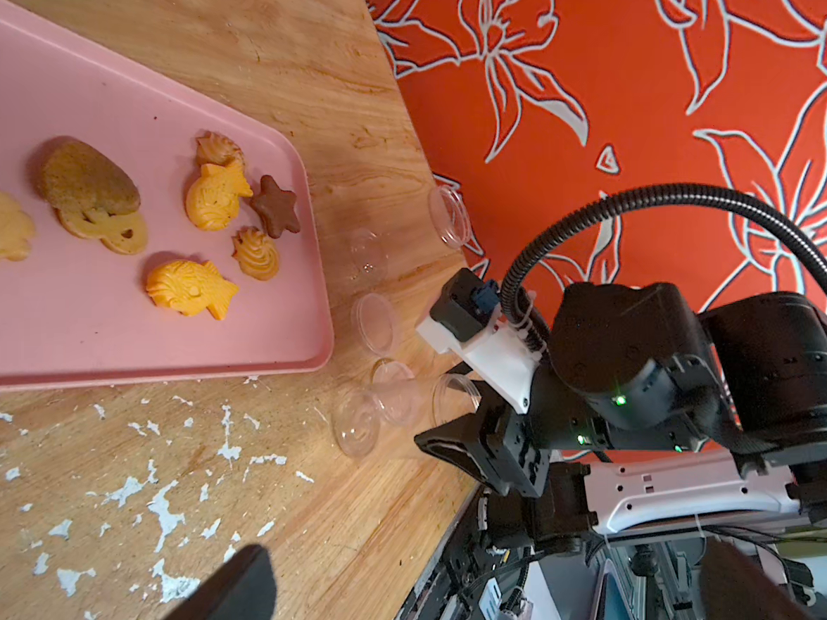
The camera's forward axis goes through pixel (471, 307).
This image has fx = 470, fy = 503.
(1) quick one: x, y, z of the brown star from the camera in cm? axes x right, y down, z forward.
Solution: -18.1, -7.9, 41.2
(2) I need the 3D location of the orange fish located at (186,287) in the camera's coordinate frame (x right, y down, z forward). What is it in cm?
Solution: -20.2, -0.7, 32.2
